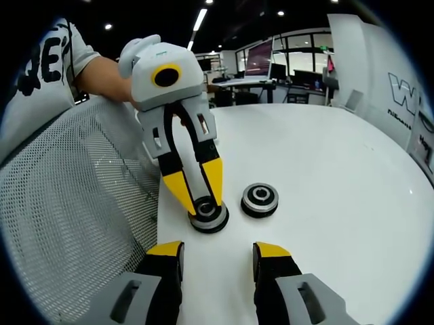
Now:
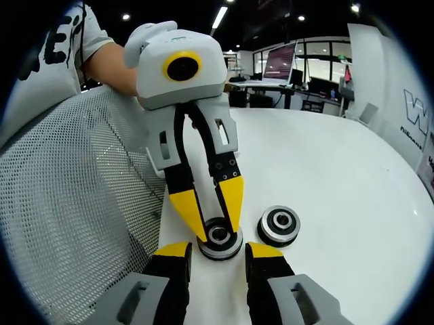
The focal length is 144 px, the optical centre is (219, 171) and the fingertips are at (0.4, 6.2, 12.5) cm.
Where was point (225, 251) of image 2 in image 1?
[212, 222]
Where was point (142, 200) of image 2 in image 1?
[139, 202]
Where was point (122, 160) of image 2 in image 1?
[118, 164]
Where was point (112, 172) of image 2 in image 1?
[110, 176]
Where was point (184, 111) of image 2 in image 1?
[172, 111]
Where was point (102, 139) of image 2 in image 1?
[99, 146]
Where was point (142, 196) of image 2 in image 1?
[138, 198]
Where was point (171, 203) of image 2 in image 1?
[164, 184]
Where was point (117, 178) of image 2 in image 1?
[115, 181]
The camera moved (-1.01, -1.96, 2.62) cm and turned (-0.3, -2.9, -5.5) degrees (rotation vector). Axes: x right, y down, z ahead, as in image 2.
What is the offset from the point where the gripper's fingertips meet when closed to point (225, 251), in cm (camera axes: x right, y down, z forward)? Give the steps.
Match in image 1: (212, 222)
Lens distortion: too large to triangulate
Depth by eye ≈ 10.9 cm
Right of the camera ≈ 0.6 cm
Down from the camera ≈ 6.8 cm
From the fingertips = (right, down, depth) - fingertips = (0.6, 6.8, 10.9) - (0.4, 6.2, 12.5) = (0.2, 0.6, -1.6) cm
Between the fingers? yes
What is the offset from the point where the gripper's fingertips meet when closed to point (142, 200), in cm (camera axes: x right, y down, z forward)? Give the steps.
Match in image 1: (139, 202)
Lens distortion: too large to triangulate
Depth by eye ≈ 17.2 cm
Right of the camera ≈ -10.4 cm
Down from the camera ≈ 3.8 cm
From the fingertips = (right, down, depth) - fingertips = (-10.4, 3.8, 17.2) - (0.4, 6.2, 12.5) = (-10.8, -2.4, 4.7) cm
Between the fingers? no
